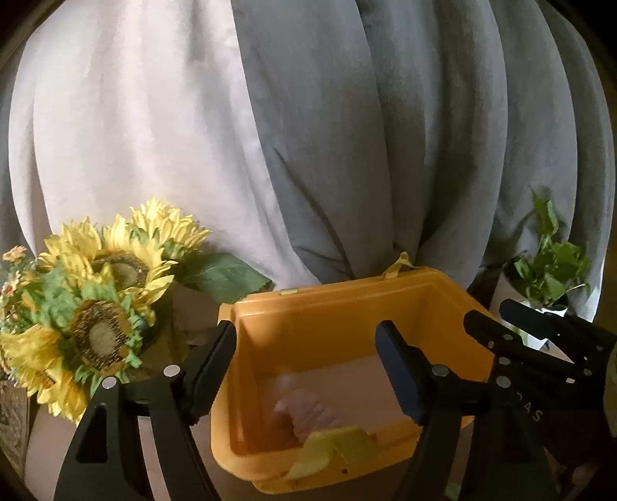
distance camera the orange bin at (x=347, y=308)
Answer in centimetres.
Roughly 27.6 cm.
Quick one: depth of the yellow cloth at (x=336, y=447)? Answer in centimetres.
Roughly 10.5 cm.
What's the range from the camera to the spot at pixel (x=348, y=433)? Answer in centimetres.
Roughly 10.8 cm.
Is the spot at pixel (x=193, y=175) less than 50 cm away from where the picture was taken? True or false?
True.
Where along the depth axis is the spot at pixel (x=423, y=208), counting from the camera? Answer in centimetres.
Roughly 28.8 cm.
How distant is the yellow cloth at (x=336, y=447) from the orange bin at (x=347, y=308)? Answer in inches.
Roughly 7.2 in.
